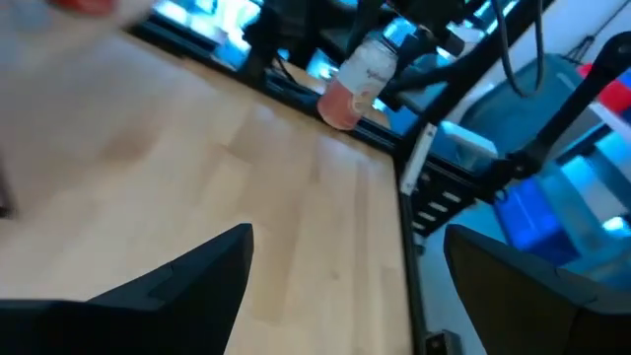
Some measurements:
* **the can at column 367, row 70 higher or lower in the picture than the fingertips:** Higher
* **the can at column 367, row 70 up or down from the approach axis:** Up
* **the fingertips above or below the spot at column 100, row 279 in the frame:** Above
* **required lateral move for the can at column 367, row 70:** Right
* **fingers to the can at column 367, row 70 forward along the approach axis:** 35 cm
